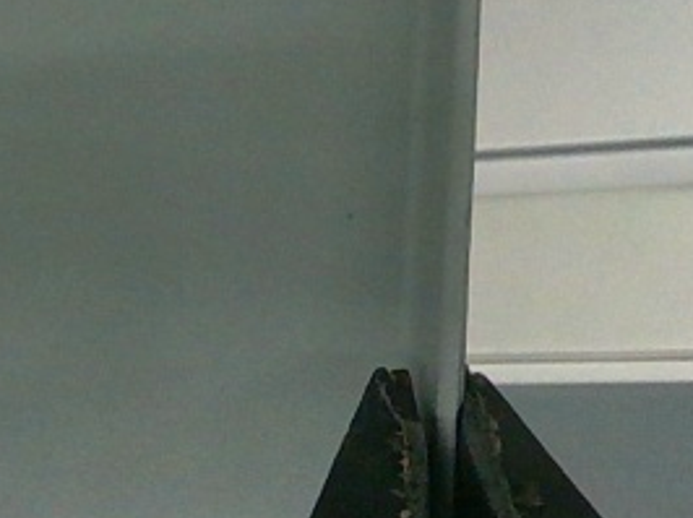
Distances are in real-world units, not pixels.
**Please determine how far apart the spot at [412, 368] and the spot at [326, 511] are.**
about 1.0 in

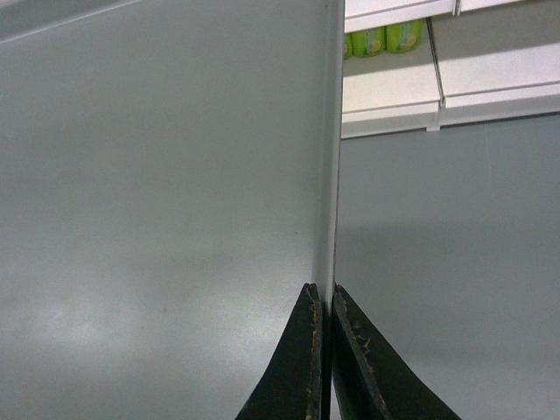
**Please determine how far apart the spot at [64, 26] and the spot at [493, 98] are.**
about 40.6 in

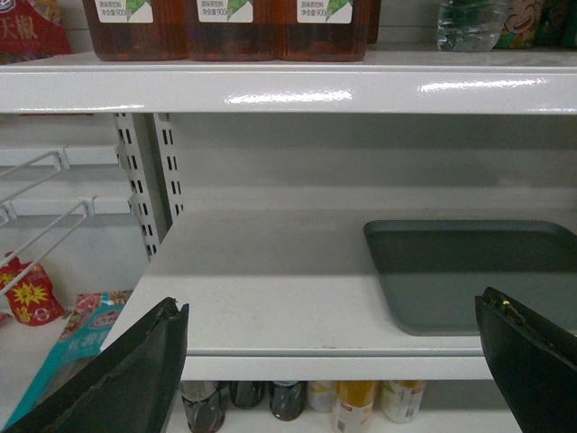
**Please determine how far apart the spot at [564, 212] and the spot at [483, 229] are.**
about 7.7 in

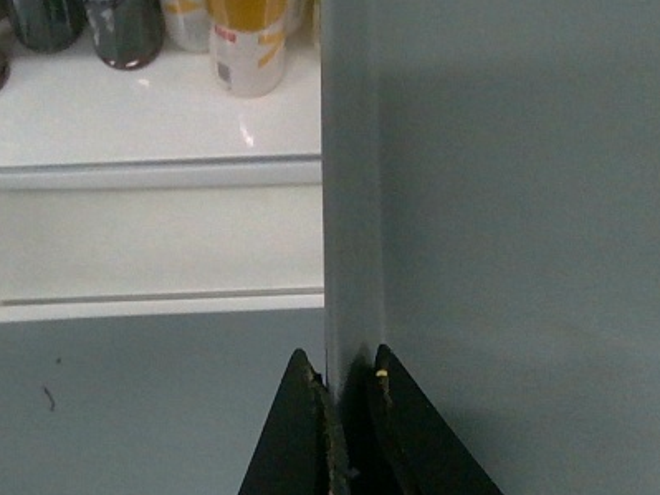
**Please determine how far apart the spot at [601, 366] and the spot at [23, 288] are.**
about 31.5 in

